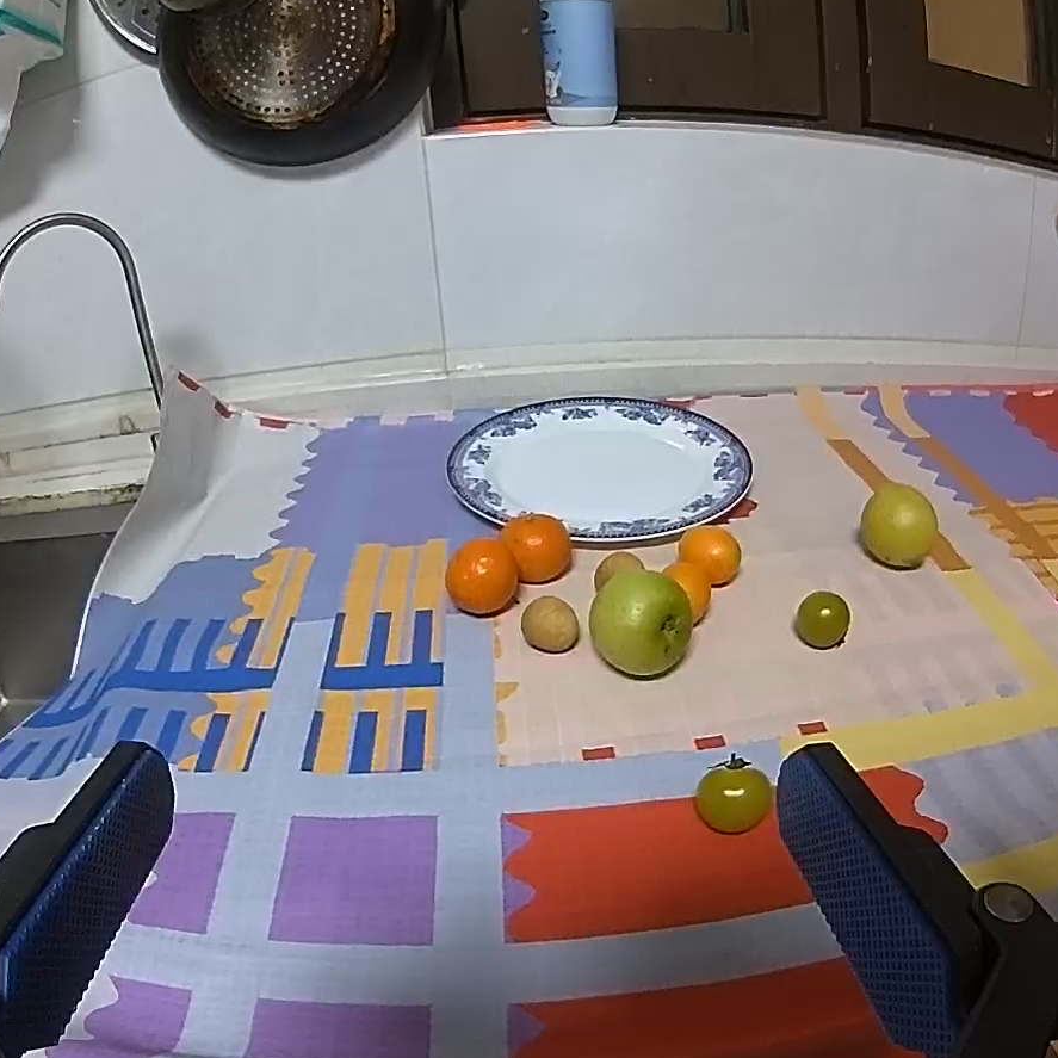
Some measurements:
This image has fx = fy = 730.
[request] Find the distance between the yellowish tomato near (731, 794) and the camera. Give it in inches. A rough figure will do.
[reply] 10 in.
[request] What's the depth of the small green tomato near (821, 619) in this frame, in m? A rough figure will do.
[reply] 0.34 m.
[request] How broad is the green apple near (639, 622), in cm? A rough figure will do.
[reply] 5 cm.
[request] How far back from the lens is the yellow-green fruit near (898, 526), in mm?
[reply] 379 mm.
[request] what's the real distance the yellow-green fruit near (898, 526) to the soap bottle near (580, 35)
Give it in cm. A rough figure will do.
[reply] 43 cm.
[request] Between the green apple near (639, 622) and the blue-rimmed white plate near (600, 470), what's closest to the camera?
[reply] The green apple.
